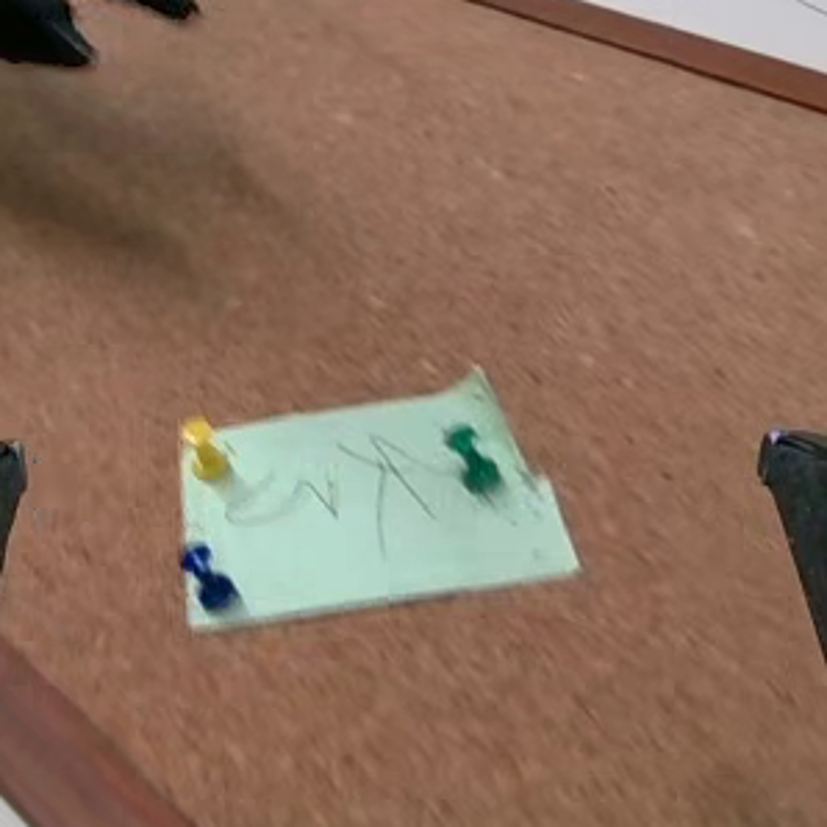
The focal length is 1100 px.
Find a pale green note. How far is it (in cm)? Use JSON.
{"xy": [345, 512], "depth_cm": 22.4}
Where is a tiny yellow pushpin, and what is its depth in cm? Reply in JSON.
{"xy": [209, 459], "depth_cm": 23.2}
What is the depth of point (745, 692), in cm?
18.9
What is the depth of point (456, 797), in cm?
18.1
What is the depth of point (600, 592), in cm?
20.6
